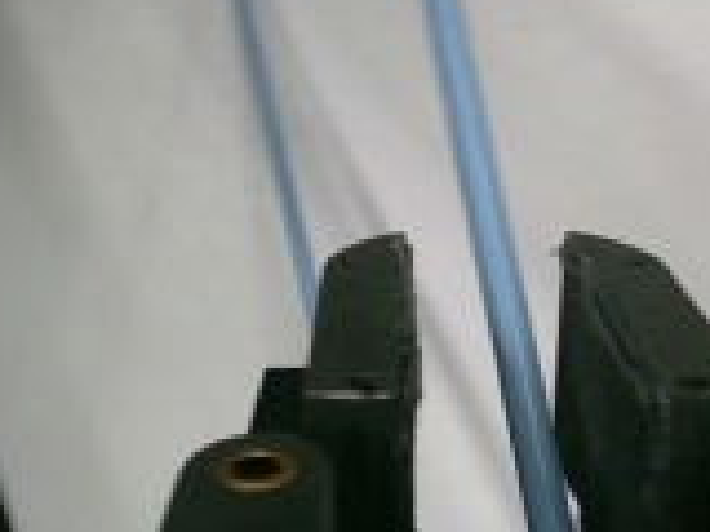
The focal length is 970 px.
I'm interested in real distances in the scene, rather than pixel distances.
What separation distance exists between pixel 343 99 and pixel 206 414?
0.323ft

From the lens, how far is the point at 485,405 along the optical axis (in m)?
0.221

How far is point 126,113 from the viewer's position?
284 mm

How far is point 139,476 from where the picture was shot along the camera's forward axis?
0.225m

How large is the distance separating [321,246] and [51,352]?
0.073m

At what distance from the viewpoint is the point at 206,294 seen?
0.248 metres

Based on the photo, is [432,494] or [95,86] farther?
[95,86]

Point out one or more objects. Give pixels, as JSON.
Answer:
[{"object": "blue wire", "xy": [441, 15]}]

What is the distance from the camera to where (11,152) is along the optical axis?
0.925ft

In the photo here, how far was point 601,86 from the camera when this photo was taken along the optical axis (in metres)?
0.263

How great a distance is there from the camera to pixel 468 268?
0.787 ft

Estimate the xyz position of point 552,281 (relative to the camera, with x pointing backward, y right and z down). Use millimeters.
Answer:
(-235, 49, 4)

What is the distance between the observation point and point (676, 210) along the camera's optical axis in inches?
9.42

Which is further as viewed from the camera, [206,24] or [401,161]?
[206,24]

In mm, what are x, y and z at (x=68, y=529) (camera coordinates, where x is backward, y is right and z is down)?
(-221, -64, 59)

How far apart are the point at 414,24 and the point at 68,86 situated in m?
0.105

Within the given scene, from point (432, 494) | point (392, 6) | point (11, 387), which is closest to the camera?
point (432, 494)

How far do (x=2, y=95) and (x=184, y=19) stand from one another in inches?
2.32
